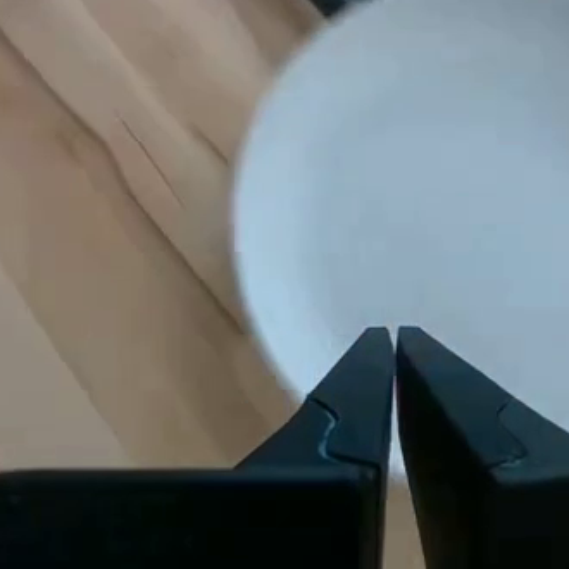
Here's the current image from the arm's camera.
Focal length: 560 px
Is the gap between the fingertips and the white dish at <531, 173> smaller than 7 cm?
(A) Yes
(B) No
(B)
